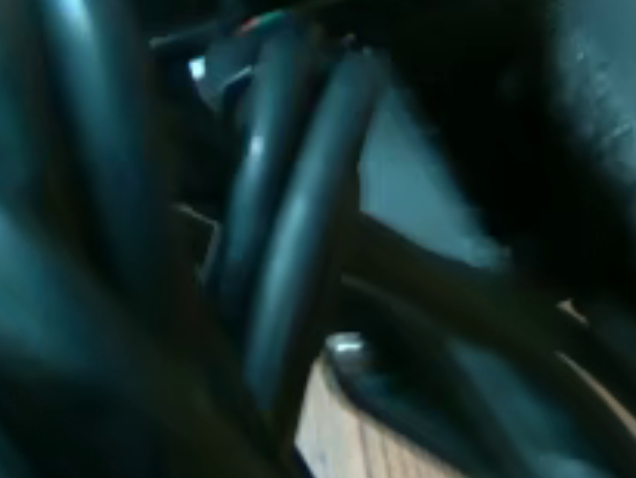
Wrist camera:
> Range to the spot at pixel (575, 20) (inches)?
6.1 in
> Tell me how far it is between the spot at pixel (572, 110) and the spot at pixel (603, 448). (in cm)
5.3 cm
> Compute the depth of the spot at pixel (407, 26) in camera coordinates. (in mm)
157 mm
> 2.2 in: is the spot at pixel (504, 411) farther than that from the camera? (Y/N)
Y
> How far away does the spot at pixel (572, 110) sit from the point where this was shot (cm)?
15.3 cm
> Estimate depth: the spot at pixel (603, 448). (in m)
0.123 m
